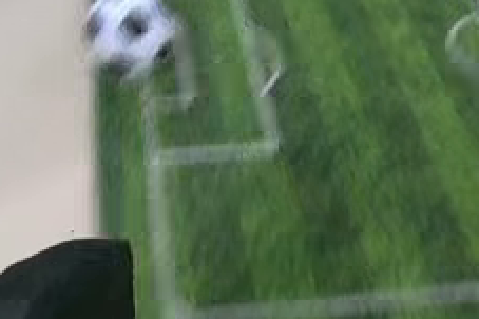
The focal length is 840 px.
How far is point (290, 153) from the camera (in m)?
0.207
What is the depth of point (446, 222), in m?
0.196
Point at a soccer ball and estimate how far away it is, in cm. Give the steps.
Position in the image: (129, 28)
Edge pixels: (95, 59), (160, 2)
Size in the image = √((160 - 95)² + (59 - 2)²) = 86 px
True size ≈ 2.2 cm
Distance from the camera = focal length × true size / size in the image = 840 × 2.2 / 86 = 21.5 cm
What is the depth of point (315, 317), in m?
0.174
